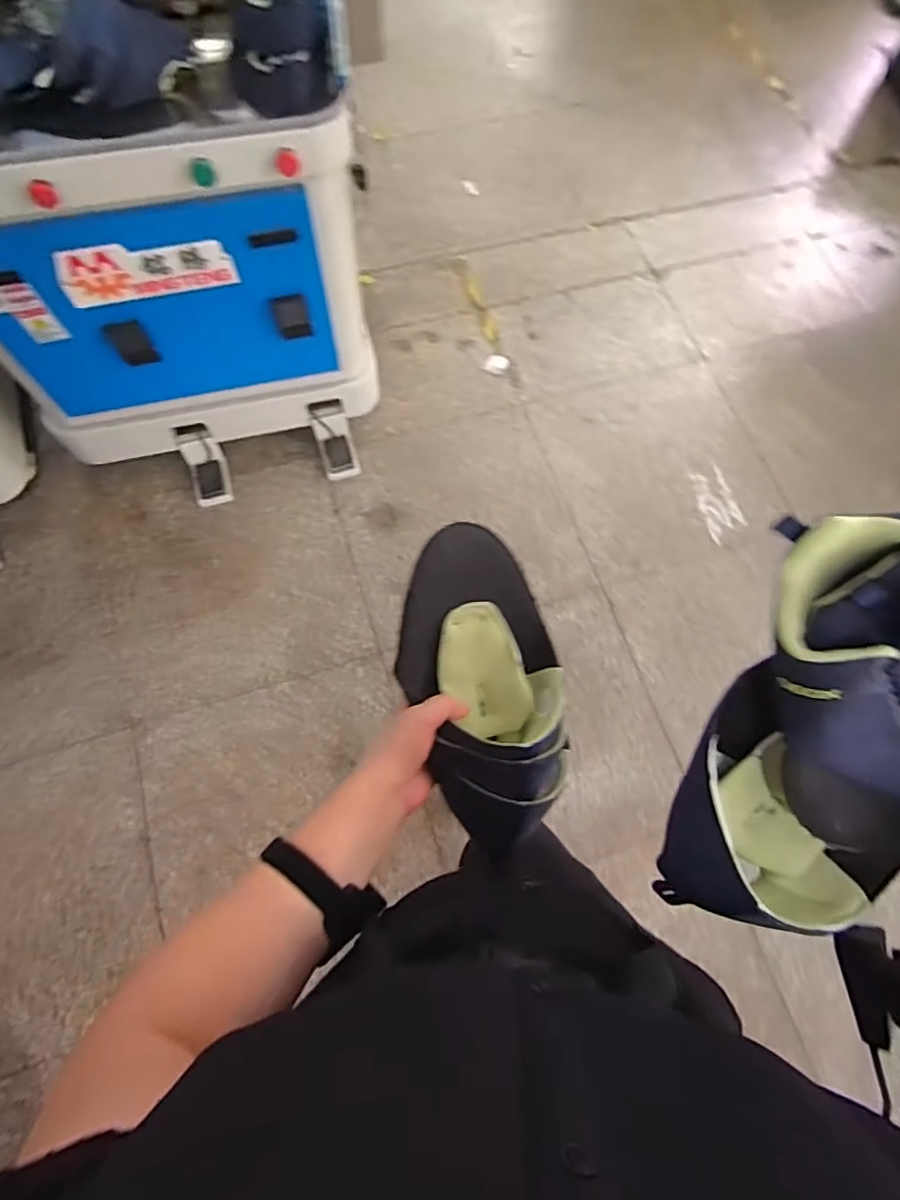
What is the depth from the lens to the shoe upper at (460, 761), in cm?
53.1
